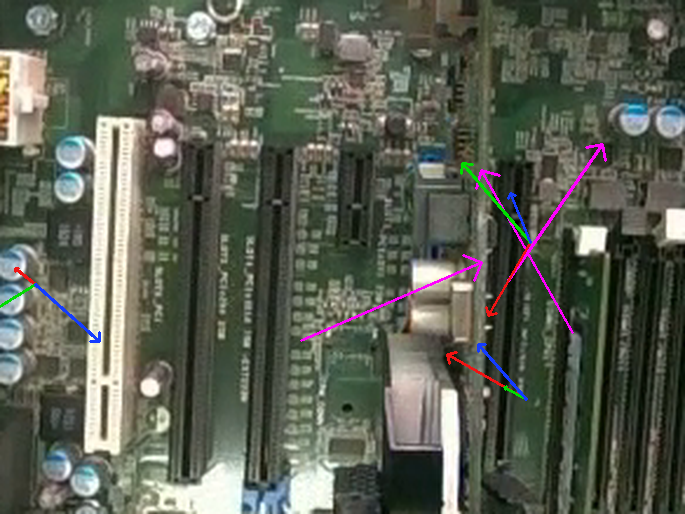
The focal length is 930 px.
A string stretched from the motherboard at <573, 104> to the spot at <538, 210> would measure 0.03 metres.
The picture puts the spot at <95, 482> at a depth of 0.25 metres.
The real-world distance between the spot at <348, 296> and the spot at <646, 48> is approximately 0.10 metres.
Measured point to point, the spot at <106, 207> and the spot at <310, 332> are 0.06 metres apart.
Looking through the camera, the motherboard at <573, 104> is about 0.24 metres away.
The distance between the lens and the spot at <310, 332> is 0.25 metres.
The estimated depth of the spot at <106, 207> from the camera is 0.23 metres.
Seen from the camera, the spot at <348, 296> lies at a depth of 0.25 metres.
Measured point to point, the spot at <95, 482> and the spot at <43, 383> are 0.03 metres apart.
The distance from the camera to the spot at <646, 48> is 0.24 metres.
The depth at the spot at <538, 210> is 0.24 metres.
